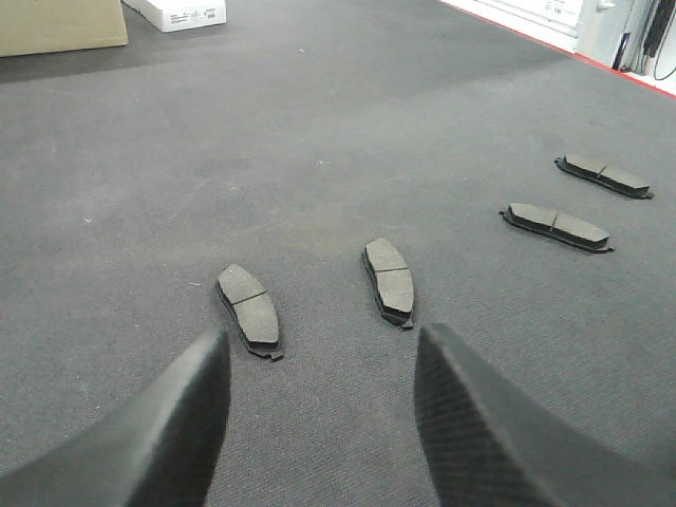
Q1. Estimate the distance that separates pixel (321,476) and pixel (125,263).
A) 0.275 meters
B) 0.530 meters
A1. A

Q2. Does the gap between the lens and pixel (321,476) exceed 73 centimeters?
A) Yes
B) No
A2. B

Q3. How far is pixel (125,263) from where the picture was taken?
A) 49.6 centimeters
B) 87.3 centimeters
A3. A

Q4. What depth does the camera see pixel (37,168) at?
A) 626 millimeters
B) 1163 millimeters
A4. A

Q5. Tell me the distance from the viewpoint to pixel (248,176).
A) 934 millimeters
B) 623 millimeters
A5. B

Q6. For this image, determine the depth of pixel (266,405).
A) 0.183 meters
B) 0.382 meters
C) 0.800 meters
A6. B

